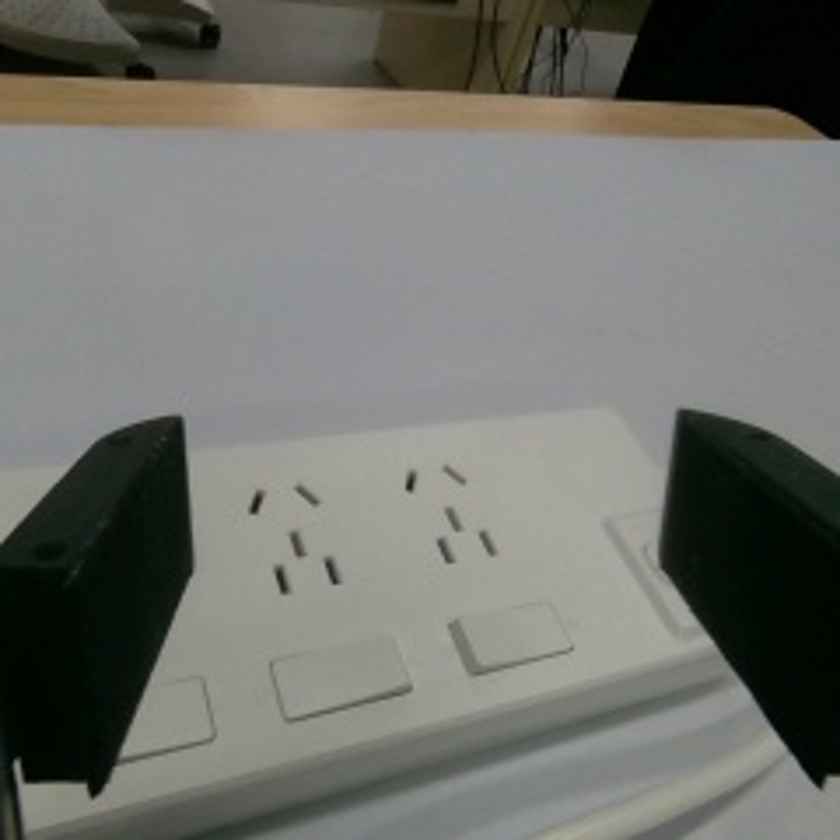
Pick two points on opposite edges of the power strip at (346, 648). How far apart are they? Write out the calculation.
Actual size ≈ 8.7 cm
Edge pixels: (287, 443), (384, 779)
Size in the image = √((384 − 287)² + (779 − 443)²) = 350 px
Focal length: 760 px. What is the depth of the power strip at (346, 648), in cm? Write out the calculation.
Distance from the camera = focal length × actual size ÷ size in the image = 760 × 8.7 ÷ 350 = 18.9 cm
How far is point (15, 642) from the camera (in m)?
0.068
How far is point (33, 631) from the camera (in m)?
0.068
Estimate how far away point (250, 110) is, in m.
0.433
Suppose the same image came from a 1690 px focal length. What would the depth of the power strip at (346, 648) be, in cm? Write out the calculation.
Distance from the camera = focal length × actual size ÷ size in the image = 1690 × 8.7 ÷ 350 = 42.0 cm
